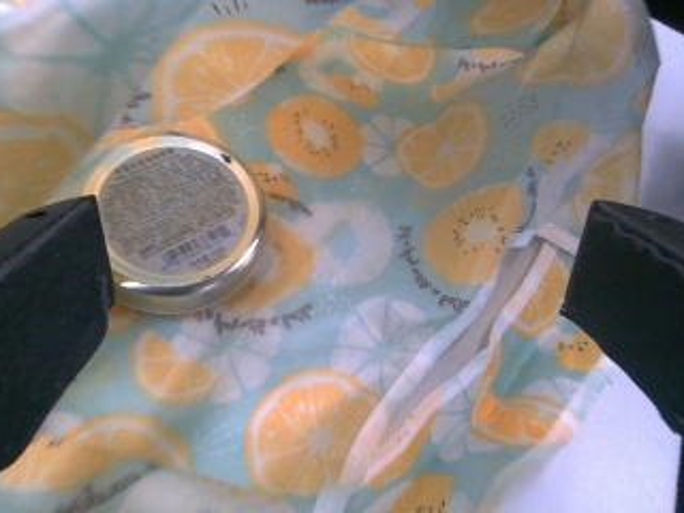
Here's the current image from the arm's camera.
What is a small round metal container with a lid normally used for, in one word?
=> Storage
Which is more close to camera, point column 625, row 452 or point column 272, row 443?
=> point column 272, row 443
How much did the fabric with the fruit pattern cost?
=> Can't tell from the photo
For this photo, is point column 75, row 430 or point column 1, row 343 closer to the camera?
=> point column 1, row 343
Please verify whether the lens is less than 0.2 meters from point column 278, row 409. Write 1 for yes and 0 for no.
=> 1
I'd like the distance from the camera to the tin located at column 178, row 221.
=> 0.16 meters
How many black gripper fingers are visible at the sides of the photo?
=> There are two black gripper fingers.
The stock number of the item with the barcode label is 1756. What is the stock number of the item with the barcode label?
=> It is 1756
